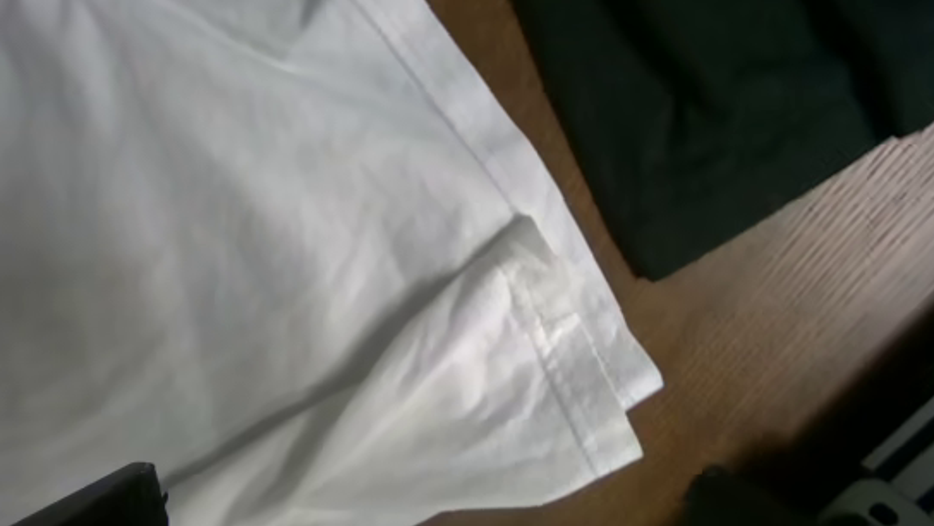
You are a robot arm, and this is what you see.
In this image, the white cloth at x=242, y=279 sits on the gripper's left.
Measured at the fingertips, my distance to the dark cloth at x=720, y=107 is 17.5 centimeters.
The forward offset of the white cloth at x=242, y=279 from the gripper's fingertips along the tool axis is 13.9 centimeters.
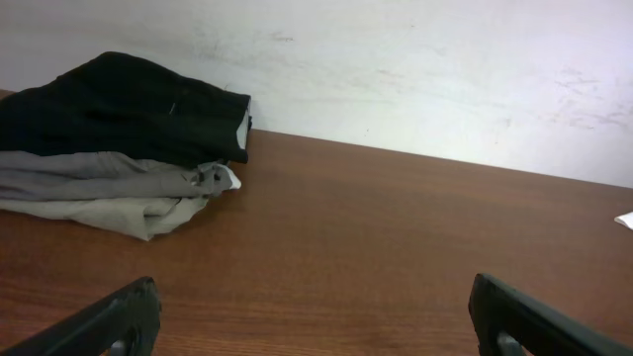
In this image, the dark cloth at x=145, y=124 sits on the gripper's left.
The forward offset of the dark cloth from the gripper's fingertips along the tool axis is 27.1 centimeters.
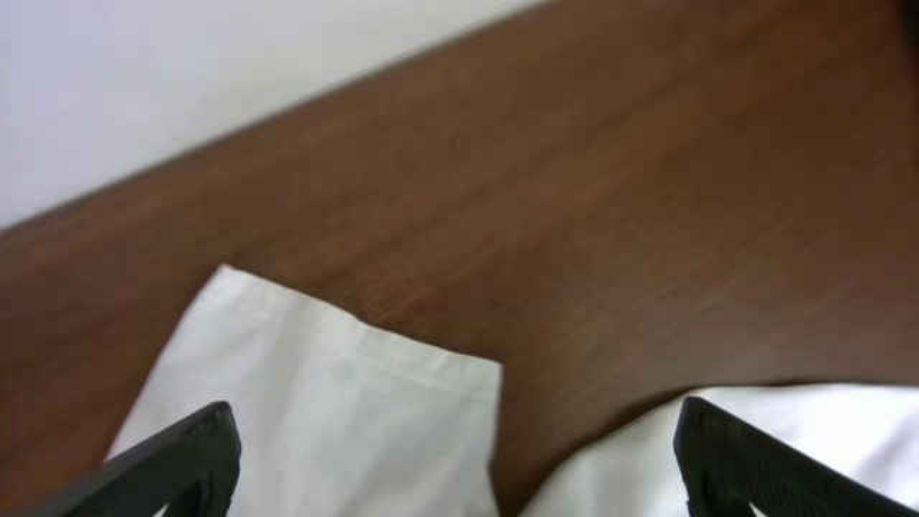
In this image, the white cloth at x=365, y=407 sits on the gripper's left.
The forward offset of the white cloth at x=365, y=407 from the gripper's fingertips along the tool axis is 11.0 centimeters.
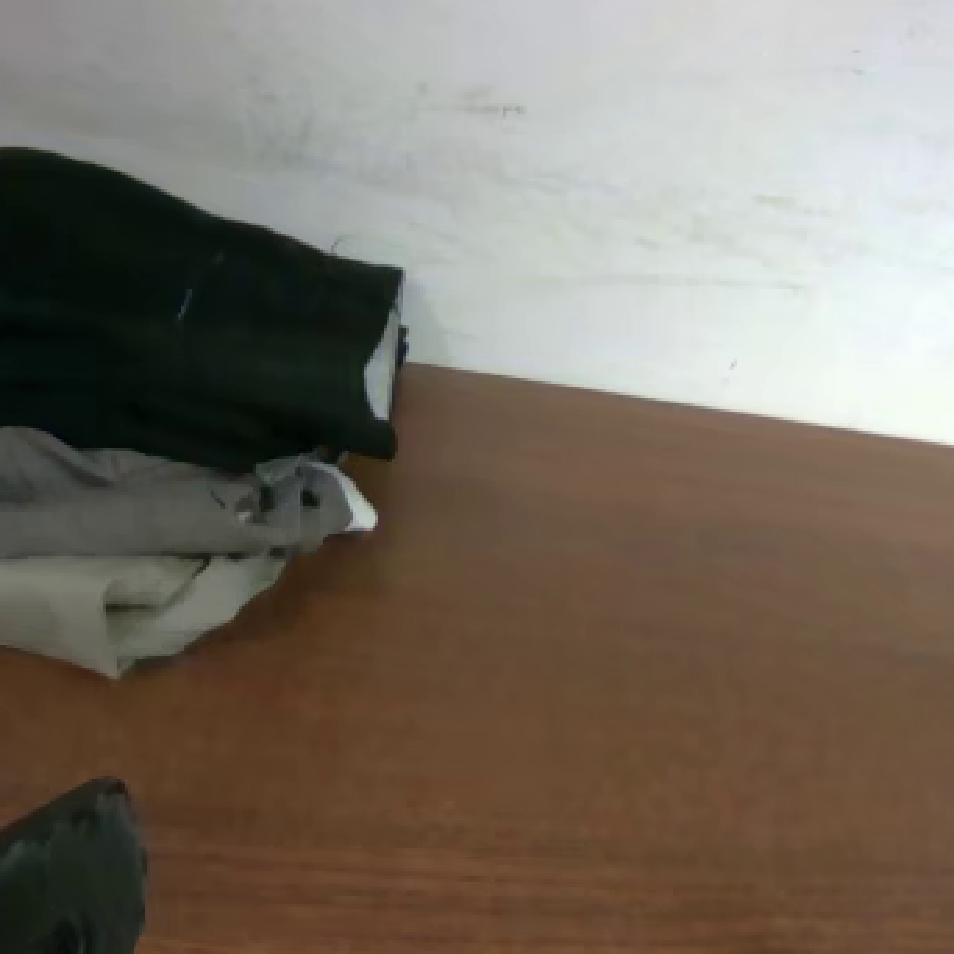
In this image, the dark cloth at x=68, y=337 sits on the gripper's left.
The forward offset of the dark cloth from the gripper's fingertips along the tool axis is 27.2 centimeters.
